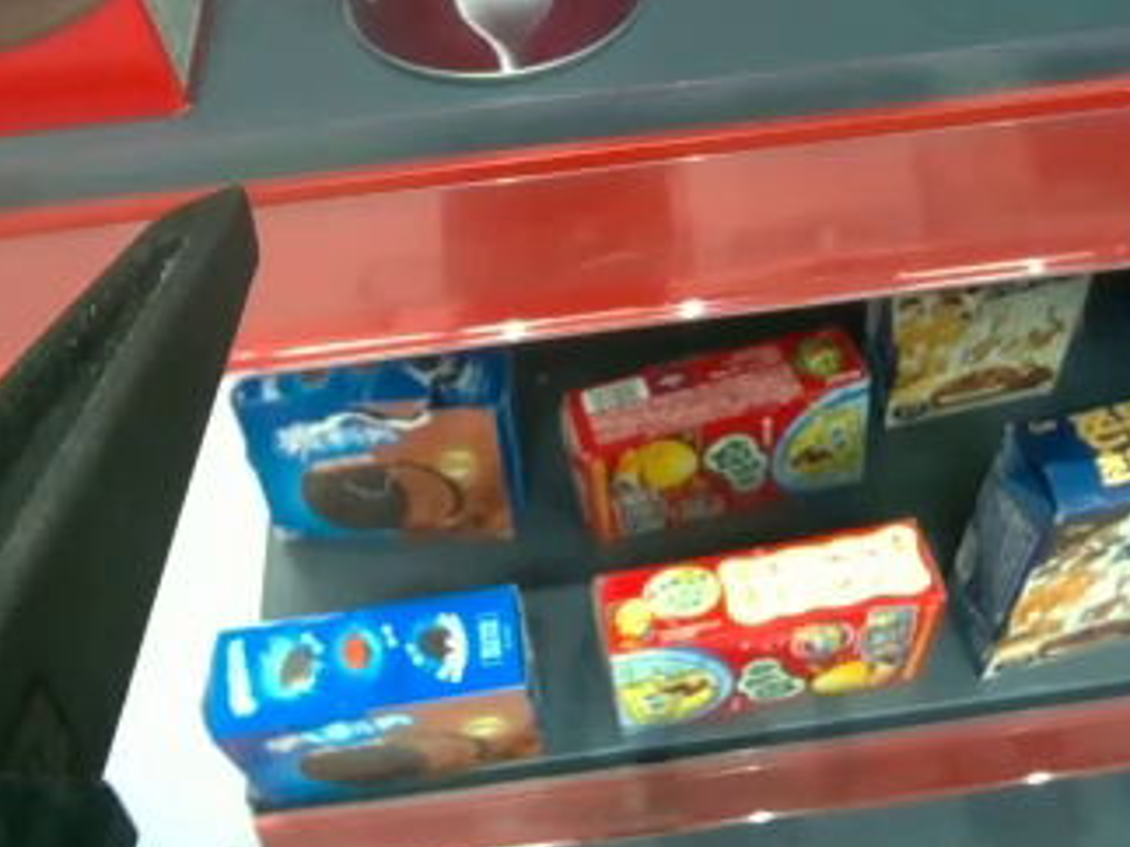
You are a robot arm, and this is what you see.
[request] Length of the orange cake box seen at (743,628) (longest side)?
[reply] Roughly 5.2 in at its longest.
